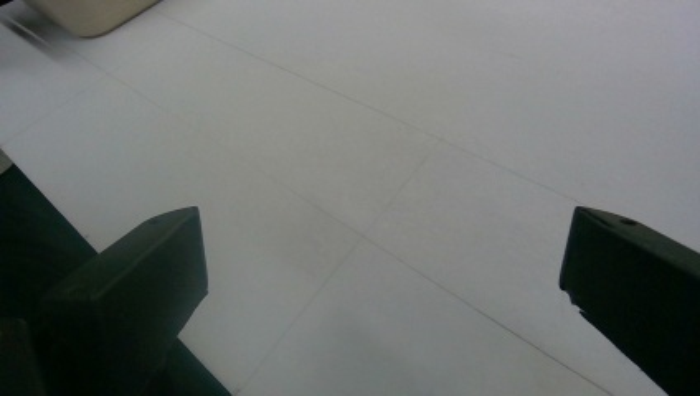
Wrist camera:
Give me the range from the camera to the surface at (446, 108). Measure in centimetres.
27.0
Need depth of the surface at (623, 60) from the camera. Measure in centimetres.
27.6
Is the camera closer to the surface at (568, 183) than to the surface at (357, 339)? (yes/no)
No.
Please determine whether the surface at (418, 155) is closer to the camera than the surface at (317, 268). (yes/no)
No.
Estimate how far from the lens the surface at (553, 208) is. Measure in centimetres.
21.5
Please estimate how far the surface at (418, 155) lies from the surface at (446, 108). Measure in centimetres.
5.1
